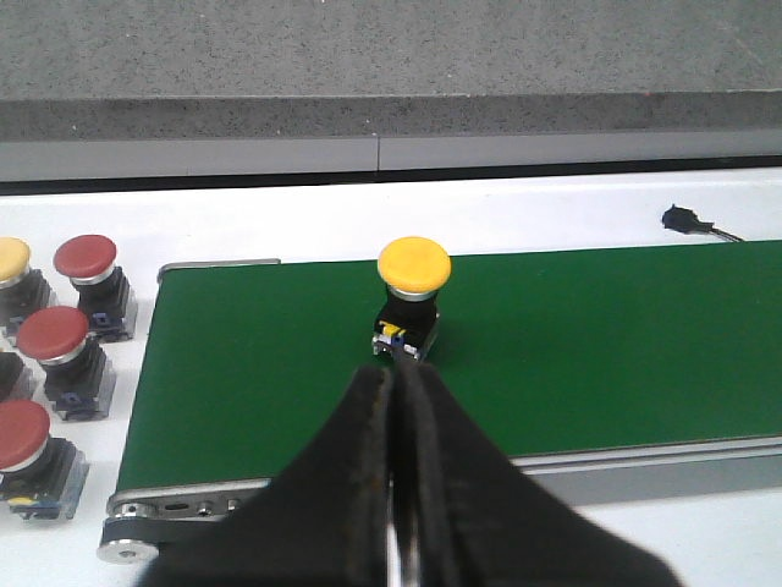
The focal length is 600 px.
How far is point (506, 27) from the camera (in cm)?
61.1
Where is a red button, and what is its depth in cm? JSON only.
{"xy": [86, 256], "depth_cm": 39.4}
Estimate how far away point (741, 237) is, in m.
0.547
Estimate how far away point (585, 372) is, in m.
0.357
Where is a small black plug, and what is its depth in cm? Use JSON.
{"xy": [677, 219], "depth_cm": 55.0}
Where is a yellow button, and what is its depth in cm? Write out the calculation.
Pixel: (413, 263)
Edge pixels: (378, 264), (450, 264)
Size in the image = 450 − 378 = 72 px
True size ≈ 3.8 cm
Distance from the camera = focal length × true size ÷ size in the image = 600 × 3.8 ÷ 72 = 31.7 cm
